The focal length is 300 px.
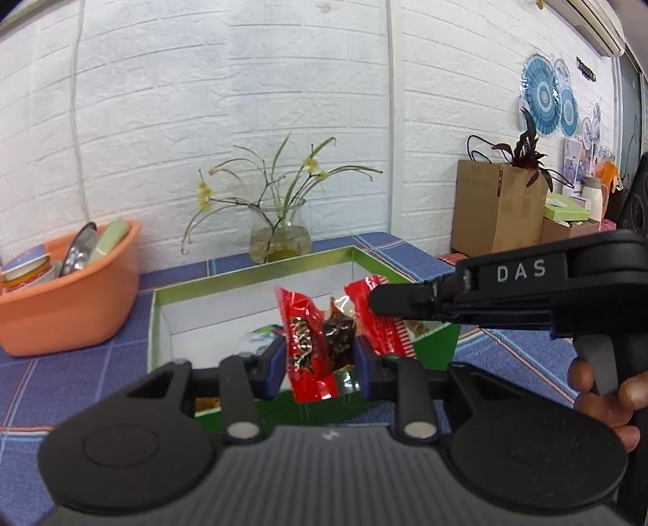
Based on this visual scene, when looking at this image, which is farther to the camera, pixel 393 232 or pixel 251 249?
pixel 393 232

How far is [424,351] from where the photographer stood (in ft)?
0.818

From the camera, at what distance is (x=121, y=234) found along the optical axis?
1.123 feet

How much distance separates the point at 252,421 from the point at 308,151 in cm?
57.7

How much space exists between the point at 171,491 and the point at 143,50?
63.2 centimetres

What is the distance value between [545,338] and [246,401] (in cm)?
39.4

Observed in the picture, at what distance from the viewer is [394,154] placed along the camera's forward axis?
0.638 m

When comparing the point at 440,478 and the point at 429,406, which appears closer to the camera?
the point at 440,478

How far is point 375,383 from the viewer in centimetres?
9.1

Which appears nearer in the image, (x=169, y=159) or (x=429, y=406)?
(x=429, y=406)

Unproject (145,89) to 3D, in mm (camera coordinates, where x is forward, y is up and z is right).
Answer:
(395, 327, -343)

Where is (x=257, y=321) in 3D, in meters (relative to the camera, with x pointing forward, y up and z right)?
(0.377, -0.067, -0.099)

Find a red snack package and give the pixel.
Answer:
[320,344]

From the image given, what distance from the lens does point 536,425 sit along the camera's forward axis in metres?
0.052

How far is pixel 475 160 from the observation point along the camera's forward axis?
2.299 feet

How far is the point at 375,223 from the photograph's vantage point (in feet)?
2.292

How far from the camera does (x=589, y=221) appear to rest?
764 millimetres

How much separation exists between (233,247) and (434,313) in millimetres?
524
